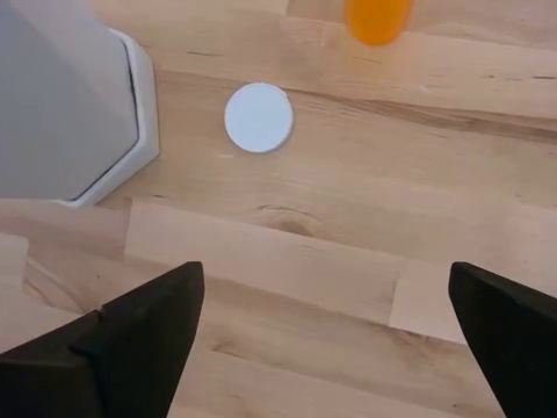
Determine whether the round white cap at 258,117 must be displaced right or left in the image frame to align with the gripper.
right
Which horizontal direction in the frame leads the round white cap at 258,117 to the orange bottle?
right
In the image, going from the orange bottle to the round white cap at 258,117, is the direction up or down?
down
